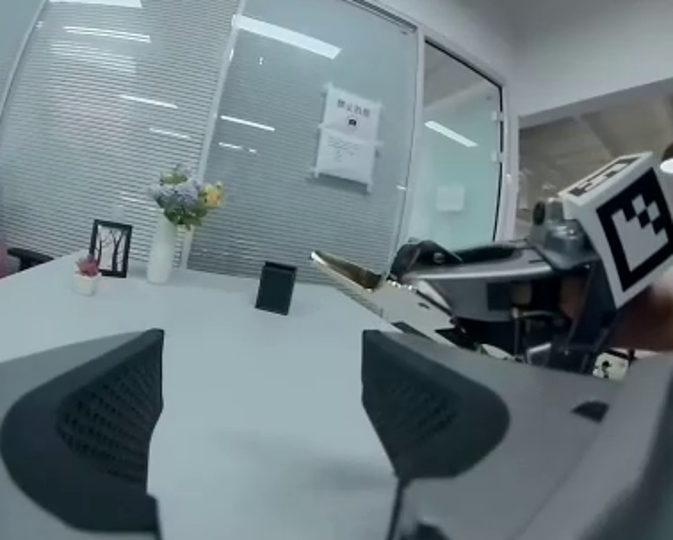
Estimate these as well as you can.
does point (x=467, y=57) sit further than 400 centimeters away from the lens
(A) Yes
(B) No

(B)

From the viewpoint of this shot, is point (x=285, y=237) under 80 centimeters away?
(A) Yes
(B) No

(B)

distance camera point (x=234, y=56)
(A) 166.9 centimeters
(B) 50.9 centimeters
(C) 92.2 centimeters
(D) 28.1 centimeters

(C)

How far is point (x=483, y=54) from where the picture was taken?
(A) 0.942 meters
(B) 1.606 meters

(B)

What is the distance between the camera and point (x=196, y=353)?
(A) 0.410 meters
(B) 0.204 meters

(A)

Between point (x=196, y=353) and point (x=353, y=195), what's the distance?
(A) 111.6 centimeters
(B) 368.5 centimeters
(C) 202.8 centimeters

(A)

